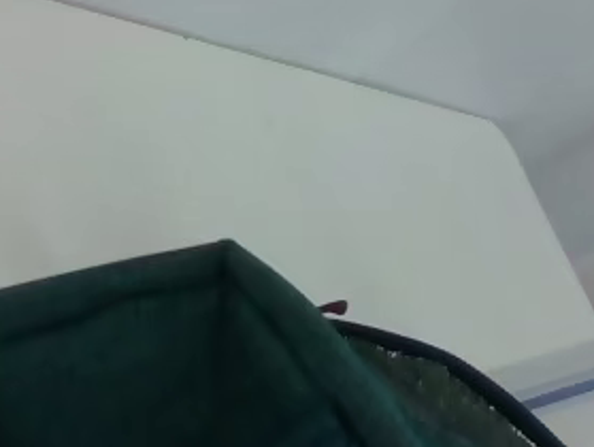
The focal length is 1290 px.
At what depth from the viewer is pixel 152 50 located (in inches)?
24.36

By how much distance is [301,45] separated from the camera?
709 mm

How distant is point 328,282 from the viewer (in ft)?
2.14

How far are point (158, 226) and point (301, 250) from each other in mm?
108

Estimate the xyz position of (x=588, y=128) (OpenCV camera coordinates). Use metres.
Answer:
(0.228, -0.074, 1.041)

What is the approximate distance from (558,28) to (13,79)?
0.42 metres

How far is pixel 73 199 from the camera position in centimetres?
51.6

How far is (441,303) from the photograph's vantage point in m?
0.75

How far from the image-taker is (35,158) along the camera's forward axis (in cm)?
51.0

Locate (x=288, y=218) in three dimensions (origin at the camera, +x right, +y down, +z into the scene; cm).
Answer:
(-0.4, -0.3, 65.0)

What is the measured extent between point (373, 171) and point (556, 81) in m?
0.22

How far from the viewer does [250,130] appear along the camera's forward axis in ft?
2.17

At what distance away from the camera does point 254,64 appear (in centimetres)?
69.4

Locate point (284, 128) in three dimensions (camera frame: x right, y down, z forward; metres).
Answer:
(-0.007, -0.050, 0.689)

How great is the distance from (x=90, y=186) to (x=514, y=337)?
35.9 cm

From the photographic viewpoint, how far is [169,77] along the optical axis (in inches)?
24.42

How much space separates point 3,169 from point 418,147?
382mm
